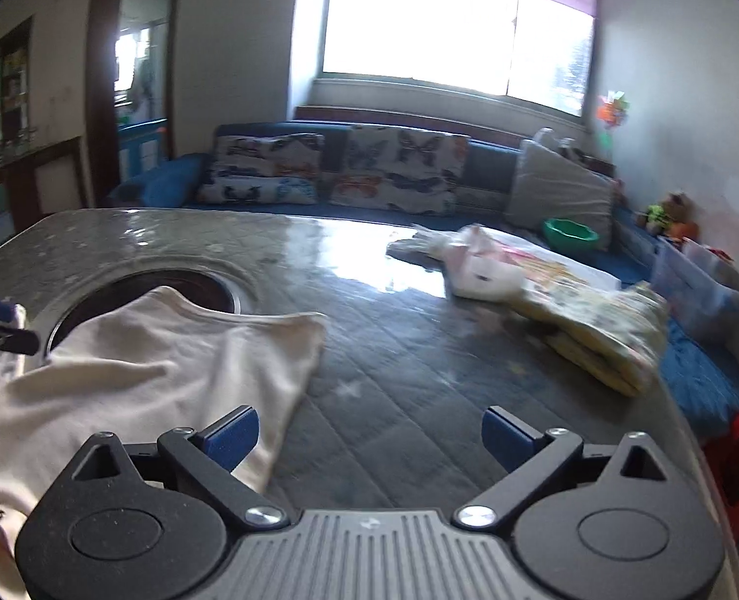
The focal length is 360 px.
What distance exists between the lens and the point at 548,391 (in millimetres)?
300

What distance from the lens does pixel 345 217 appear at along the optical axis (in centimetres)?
161.9

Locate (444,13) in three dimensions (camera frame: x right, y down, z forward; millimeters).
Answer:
(549, -2144, 2041)

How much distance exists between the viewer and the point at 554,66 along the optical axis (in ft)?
6.970

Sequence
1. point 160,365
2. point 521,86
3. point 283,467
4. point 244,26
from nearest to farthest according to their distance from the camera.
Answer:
point 283,467, point 160,365, point 244,26, point 521,86

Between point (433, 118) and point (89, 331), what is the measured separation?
227.8 cm

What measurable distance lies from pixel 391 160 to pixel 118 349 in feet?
5.448

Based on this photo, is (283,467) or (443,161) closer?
(283,467)

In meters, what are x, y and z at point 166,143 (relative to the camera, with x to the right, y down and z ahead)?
(-1.322, -1.048, 1.959)

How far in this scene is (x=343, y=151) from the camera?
1792mm

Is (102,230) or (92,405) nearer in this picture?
(92,405)

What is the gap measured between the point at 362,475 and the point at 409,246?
1.209ft

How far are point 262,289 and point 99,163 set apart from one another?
2795 mm

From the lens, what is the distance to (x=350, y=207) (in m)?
1.744

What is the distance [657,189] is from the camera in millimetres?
1486

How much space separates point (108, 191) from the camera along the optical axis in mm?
2269

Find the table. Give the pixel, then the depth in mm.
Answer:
[419,375], 307 mm

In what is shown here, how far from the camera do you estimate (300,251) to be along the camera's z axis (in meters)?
0.500
